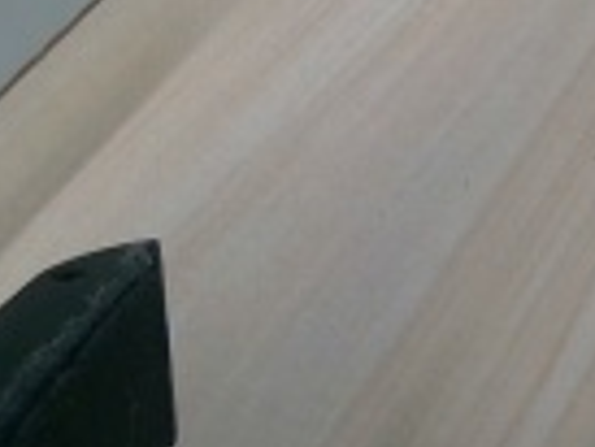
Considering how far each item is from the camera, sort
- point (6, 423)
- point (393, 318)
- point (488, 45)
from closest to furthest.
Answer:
point (6, 423) < point (393, 318) < point (488, 45)

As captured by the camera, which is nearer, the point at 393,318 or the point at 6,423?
the point at 6,423

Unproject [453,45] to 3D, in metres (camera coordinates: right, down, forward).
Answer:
(0.029, -0.033, 0.171)

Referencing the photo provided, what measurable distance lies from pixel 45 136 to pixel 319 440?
7.1 cm

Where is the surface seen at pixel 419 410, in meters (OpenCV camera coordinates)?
(0.018, 0.028, 0.140)

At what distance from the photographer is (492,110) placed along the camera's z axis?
0.164m

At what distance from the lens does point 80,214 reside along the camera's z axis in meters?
0.162

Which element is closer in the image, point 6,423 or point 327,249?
point 6,423

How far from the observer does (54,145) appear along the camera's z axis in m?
0.169

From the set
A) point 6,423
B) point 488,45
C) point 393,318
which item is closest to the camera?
point 6,423

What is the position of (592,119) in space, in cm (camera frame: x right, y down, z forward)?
(5.2, -1.8, 16.1)

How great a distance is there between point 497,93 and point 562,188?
22 millimetres

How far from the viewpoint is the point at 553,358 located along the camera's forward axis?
141 mm

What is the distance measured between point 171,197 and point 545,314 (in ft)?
0.210

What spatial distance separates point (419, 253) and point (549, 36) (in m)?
0.051

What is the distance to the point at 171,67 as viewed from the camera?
174 millimetres

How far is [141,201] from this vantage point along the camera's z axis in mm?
162

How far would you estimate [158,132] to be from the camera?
168mm

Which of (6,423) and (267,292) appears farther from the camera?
(267,292)

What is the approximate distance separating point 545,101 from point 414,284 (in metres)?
0.043

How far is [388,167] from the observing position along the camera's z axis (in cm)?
16.0

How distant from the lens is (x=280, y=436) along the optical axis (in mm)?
140
